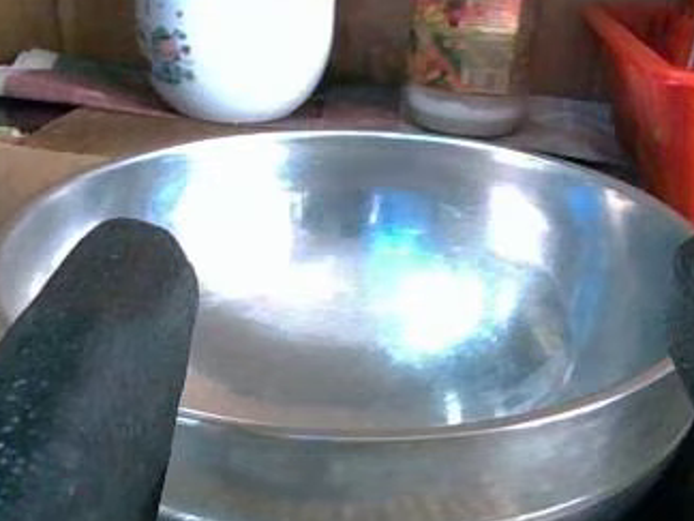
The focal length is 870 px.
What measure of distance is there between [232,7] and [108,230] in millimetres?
387

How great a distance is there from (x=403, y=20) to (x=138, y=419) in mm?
529

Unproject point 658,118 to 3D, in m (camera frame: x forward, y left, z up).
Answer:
(0.373, -0.136, 0.062)

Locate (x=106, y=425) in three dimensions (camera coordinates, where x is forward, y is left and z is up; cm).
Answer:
(7.2, 1.9, -1.3)

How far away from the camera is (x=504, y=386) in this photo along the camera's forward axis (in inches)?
8.80

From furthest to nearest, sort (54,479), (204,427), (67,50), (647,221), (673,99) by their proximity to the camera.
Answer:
(67,50), (673,99), (647,221), (204,427), (54,479)

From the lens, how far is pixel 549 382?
219mm

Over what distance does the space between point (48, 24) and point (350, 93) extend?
224mm

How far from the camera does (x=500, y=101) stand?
1.647 feet

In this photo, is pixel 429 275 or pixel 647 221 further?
pixel 429 275

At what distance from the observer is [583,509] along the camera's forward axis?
0.472 feet

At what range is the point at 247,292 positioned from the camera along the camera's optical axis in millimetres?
248

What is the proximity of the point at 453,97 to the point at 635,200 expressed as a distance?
29.7 centimetres

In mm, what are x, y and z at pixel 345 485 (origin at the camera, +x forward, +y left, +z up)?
(132, 0, -33)

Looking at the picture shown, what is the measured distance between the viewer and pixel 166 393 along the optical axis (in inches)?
3.61

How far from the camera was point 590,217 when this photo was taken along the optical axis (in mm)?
227

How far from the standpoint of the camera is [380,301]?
0.25m

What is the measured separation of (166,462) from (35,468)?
3.2 cm

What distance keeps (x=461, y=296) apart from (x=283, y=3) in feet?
0.92

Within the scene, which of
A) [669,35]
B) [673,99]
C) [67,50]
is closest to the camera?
[673,99]

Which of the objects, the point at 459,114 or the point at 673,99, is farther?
the point at 459,114

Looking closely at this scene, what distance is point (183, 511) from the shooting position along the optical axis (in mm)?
137
